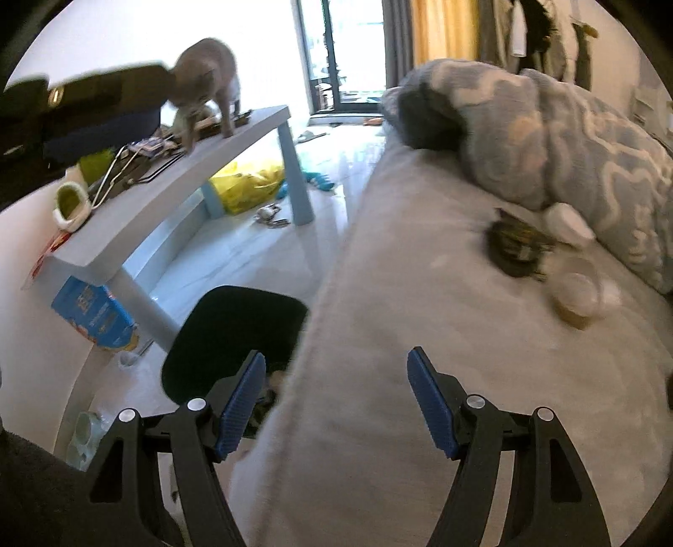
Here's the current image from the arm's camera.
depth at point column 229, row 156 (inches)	18.9
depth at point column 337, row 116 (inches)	73.5
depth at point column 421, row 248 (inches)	7.8
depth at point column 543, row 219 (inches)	9.0
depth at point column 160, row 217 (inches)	14.0
